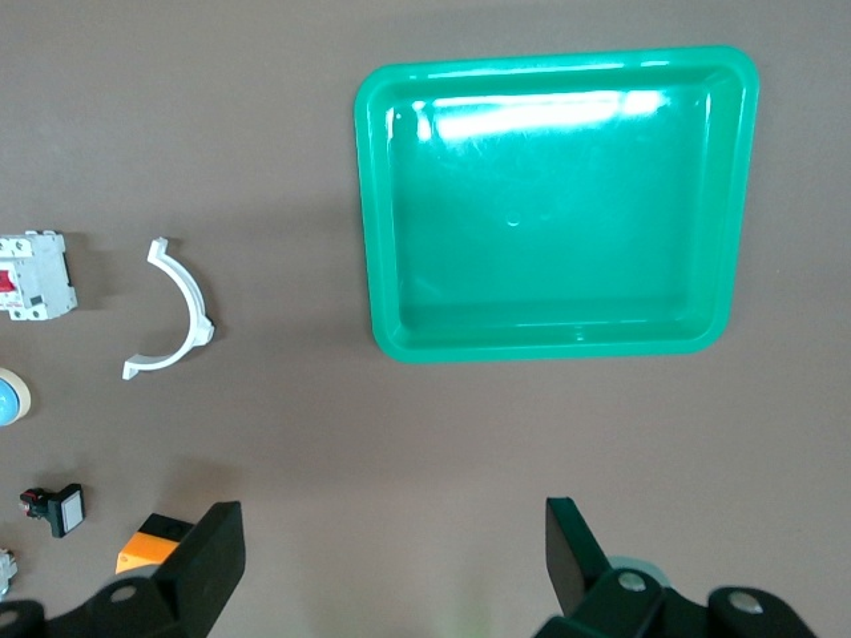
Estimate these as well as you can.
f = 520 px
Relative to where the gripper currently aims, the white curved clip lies 0.208 meters to the left and 0.012 meters up.
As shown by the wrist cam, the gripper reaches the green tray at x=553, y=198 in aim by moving up.
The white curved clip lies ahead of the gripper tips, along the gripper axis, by 0.345 meters.
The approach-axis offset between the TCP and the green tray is 0.324 meters.
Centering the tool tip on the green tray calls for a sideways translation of 0.129 meters to the right.
